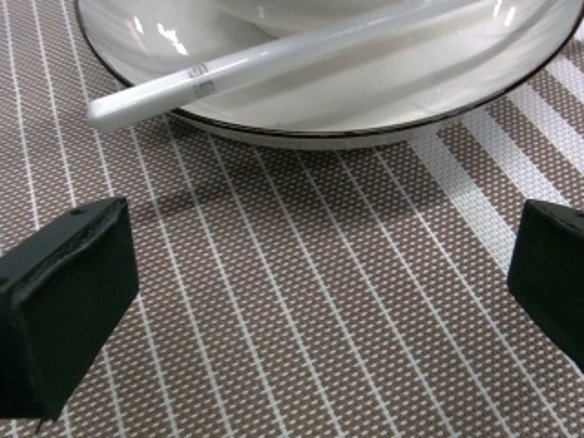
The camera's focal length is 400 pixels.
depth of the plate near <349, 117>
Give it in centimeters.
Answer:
about 13.7 centimeters
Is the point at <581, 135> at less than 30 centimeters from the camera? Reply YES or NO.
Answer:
YES
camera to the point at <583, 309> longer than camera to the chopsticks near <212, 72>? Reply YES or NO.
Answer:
NO
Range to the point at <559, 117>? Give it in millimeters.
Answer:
about 141 millimeters
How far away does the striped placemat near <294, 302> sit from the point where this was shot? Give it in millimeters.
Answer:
about 114 millimeters
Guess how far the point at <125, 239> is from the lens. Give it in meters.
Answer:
about 0.085 meters
